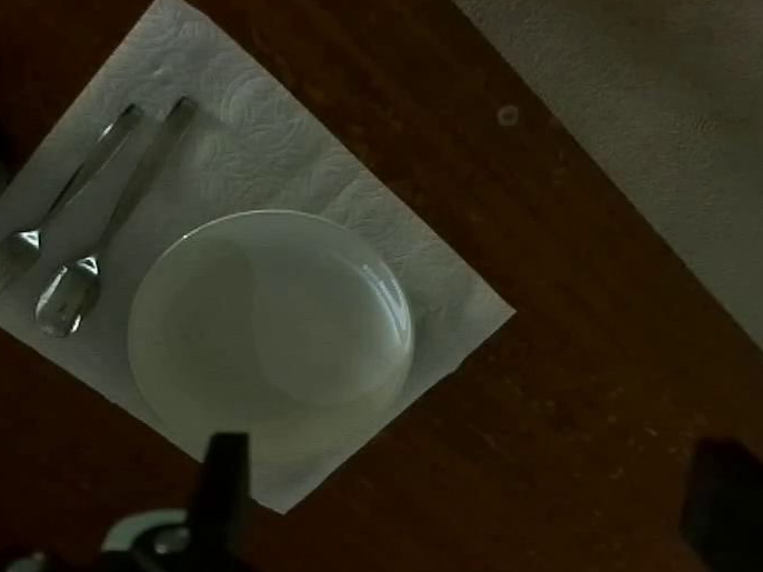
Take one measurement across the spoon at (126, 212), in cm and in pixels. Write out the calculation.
True span ≈ 20.9 cm
Edges: (46, 333), (197, 106)
Apparent span = √((197 − 46)² + (333 − 106)²) = 273 px
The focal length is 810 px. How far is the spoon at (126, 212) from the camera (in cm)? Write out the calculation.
Depth = focal length × true span ÷ apparent span = 810 × 20.9 ÷ 273 = 62.0 cm
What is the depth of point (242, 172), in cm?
57.5
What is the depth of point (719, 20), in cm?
117.2
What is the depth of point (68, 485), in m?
0.720
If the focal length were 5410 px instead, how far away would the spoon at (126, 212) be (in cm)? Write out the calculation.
Depth = focal length × true span ÷ apparent span = 5410 × 20.9 ÷ 273 = 414.2 cm
